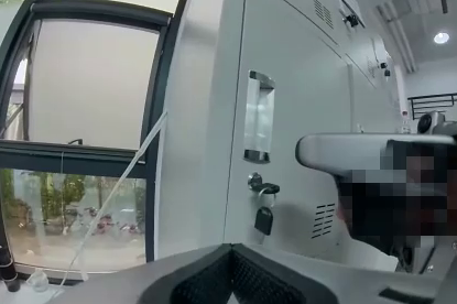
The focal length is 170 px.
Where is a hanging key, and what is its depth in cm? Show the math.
Pixel: (262, 215)
Edges: (263, 206), (263, 235)
Size in the image = 235 − 206 = 29 px
Actual size ≈ 2.9 cm
Depth = focal length × actual size / size in the image = 170 × 2.9 / 29 = 17.0 cm
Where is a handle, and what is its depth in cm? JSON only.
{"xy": [257, 118], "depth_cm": 18.6}
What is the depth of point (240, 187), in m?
0.18
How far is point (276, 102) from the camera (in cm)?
20.1
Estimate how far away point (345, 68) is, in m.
0.30
